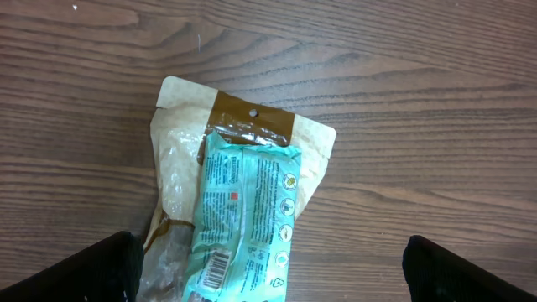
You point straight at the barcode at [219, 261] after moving 36 mm left and 87 mm down.
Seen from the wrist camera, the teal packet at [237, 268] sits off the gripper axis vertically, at 91 mm down.
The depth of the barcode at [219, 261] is 198 mm.
